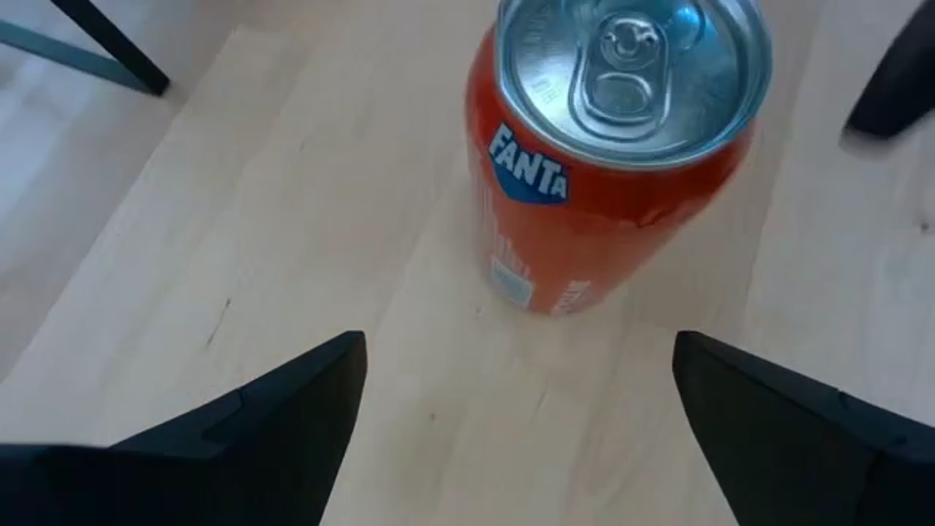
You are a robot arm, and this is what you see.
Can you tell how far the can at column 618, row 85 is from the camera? 9.2 centimetres.
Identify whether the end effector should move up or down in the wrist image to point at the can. Up.
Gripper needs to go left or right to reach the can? Right.
